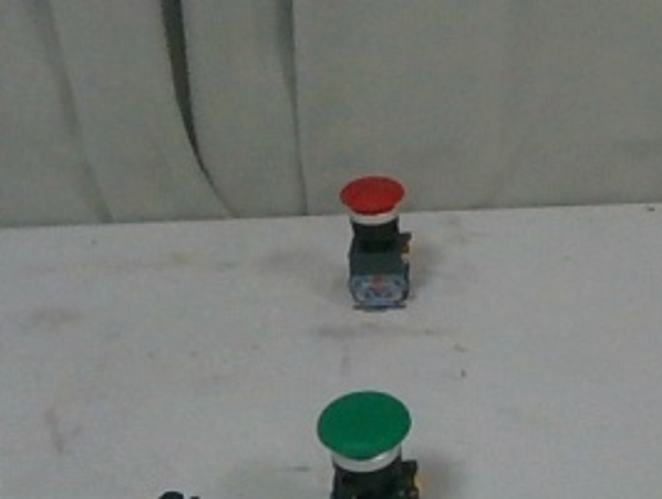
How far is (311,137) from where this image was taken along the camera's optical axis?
27.01 inches

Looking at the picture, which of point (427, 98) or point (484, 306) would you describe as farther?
point (427, 98)

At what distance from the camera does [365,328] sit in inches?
23.65

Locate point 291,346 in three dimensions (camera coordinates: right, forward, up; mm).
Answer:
(-22, 593, -57)

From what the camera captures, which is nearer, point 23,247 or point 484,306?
point 484,306

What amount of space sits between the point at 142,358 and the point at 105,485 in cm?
10.5

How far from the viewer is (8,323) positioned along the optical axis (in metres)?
0.644

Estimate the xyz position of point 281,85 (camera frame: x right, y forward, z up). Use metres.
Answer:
(-0.031, 0.665, 0.107)

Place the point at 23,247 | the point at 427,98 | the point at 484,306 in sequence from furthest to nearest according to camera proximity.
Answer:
the point at 23,247 > the point at 427,98 > the point at 484,306

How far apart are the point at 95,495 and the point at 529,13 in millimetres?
381

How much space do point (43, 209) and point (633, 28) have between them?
432mm

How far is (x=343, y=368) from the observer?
1.864 feet

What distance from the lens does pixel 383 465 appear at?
0.401 metres

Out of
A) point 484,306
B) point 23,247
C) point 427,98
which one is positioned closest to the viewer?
point 484,306

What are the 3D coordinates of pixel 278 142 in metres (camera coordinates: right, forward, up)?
(-0.034, 0.694, 0.073)

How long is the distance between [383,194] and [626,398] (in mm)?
185

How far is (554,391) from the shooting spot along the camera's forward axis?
529 mm

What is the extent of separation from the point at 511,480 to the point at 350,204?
0.638 feet

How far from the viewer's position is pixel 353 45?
25.24 inches

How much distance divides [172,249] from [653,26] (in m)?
0.358

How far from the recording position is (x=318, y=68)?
0.651 m

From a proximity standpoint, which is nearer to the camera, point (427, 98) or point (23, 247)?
point (427, 98)

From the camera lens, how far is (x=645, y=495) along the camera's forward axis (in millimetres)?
455
